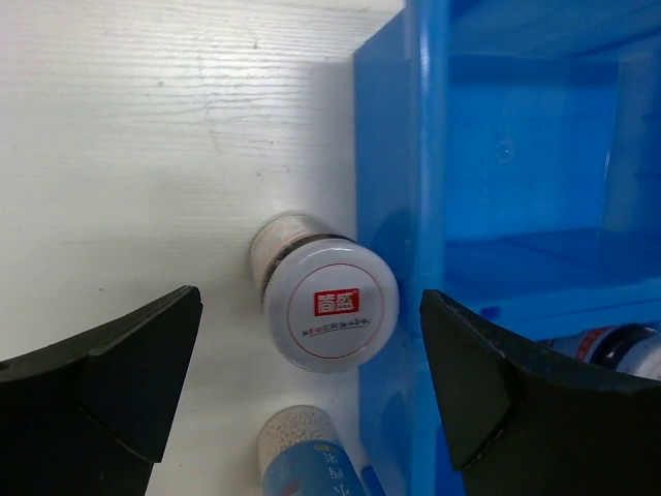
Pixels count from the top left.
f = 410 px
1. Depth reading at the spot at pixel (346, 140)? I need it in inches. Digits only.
10.1
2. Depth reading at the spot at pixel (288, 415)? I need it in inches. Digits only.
11.1
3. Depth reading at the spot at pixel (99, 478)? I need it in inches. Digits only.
3.4
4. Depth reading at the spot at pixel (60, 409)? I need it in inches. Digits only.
2.9
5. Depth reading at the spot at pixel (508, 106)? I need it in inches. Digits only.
11.0
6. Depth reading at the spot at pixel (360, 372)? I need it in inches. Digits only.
11.4
